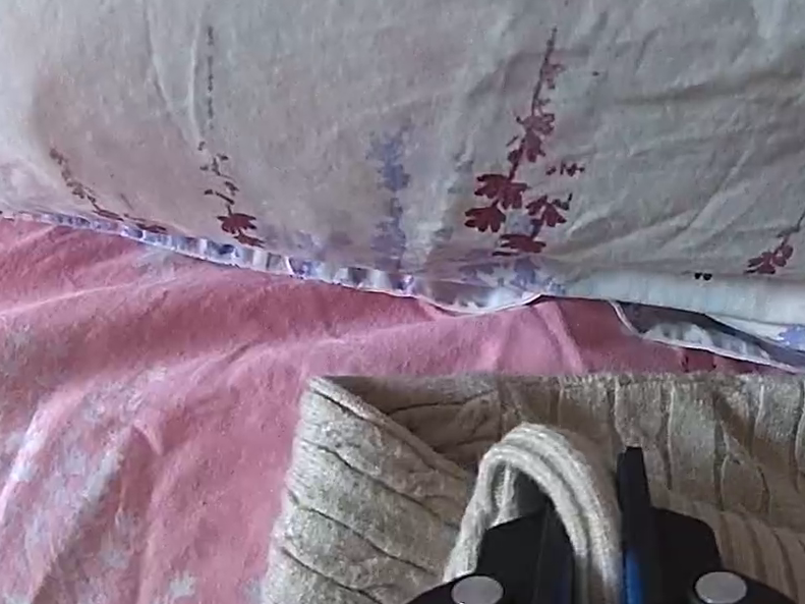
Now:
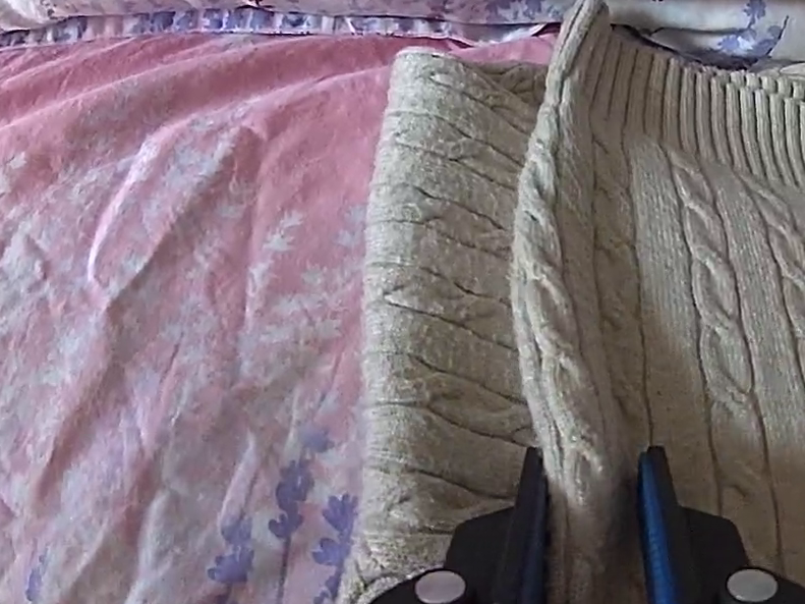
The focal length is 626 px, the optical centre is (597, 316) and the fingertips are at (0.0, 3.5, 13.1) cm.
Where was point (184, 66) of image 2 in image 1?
[86, 303]
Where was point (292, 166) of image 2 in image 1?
[188, 503]
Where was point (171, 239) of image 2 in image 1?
[52, 582]
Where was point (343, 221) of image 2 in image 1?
[242, 601]
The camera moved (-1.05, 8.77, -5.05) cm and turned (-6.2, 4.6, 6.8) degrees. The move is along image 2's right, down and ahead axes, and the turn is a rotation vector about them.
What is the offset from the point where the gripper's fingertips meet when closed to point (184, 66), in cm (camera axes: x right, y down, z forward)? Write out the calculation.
Same point in image 1: (86, 303)
Lens distortion: too large to triangulate
Depth ~ 17.0 cm
Right of the camera ~ -14.3 cm
Down from the camera ~ -8.7 cm
Offset = (right, down, depth) - fingertips = (-14.3, -8.7, 17.0) - (0.0, 3.5, 13.1) = (-14.3, -12.2, 3.9) cm
Between the fingers? no
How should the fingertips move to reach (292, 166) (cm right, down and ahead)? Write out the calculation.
Same point in image 1: (188, 503)
Lens distortion: too large to triangulate
Depth ~ 16.7 cm
Right of the camera ~ -9.1 cm
Down from the camera ~ -4.5 cm
Offset = (right, down, depth) - fingertips = (-9.1, -4.5, 16.7) - (0.0, 3.5, 13.1) = (-9.1, -8.0, 3.6) cm
Between the fingers? no
